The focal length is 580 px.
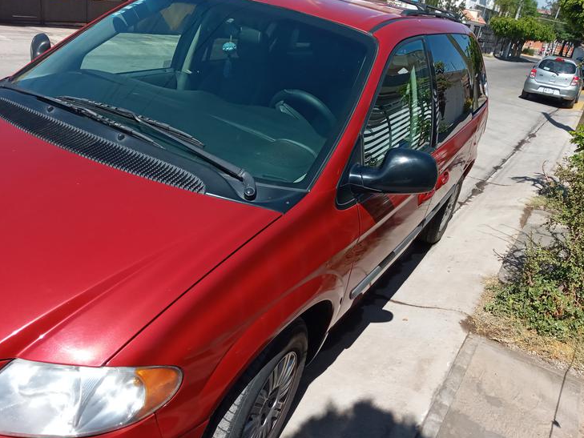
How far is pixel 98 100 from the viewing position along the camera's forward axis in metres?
2.71

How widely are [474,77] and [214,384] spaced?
12.7ft

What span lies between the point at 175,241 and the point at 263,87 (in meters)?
1.15

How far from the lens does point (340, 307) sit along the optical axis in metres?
2.73

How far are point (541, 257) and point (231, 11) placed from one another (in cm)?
268

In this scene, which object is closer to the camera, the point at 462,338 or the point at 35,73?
the point at 35,73

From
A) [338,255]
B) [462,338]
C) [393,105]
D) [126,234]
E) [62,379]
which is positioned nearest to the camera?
[62,379]

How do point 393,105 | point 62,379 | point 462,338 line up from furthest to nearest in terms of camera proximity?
point 462,338
point 393,105
point 62,379

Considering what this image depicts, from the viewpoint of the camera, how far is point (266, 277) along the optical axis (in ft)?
6.58

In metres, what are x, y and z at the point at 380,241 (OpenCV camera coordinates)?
(0.45, 0.12, 2.99)

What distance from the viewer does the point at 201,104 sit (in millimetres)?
2716

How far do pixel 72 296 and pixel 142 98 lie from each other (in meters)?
1.30

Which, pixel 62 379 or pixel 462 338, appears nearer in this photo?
pixel 62 379

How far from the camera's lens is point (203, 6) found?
3.20 meters

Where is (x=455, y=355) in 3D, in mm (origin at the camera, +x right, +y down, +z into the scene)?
(1054, 883, 3741)

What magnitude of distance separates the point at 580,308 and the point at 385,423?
190cm

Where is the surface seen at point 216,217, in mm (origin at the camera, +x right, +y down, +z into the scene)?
(-262, -6, 2022)

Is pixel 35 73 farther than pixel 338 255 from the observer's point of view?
Yes

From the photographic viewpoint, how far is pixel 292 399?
105 inches

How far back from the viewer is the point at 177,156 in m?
2.32

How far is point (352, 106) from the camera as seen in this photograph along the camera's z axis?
8.61 feet

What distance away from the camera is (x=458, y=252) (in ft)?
17.7

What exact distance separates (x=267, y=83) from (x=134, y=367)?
5.31 ft
